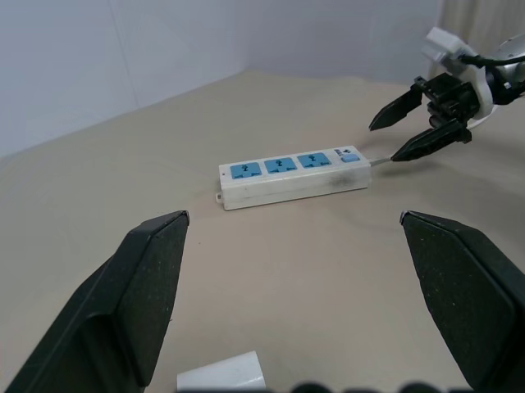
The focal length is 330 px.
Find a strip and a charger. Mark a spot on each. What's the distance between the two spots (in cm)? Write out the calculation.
Strip: at (292, 173), depth ≈ 36.7 cm
Charger: at (222, 380), depth ≈ 18.4 cm
Offset in the image plane ≈ 14.4 cm
Depth offset = 36.7 − 18.4 = 18.3 cm
Total distance = √(offset in the image plane² + depth offset²) = √(14.4² + 18.3²) = 23.3 cm
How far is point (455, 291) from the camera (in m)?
0.075
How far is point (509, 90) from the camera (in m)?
0.334
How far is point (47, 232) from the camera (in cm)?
35.5
